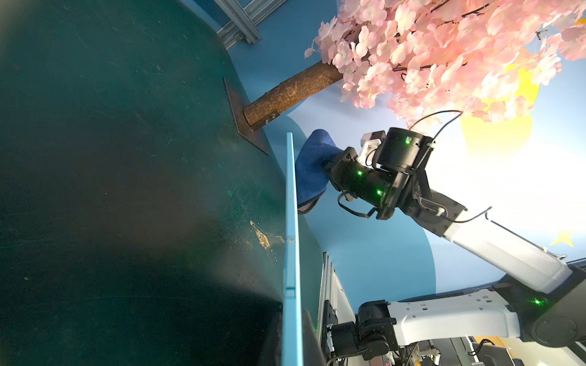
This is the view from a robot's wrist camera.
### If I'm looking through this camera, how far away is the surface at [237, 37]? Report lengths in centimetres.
The camera is 55.8 centimetres from the surface at [237, 37].

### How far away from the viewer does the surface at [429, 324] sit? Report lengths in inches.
I'd say 15.5 inches.

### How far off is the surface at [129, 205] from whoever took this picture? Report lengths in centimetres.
Looks like 18.2 centimetres.

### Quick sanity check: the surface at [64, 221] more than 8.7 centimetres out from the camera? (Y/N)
Y

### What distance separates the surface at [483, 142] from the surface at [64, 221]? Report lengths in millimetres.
The distance is about 810 millimetres.

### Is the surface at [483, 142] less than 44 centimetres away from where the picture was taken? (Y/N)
N

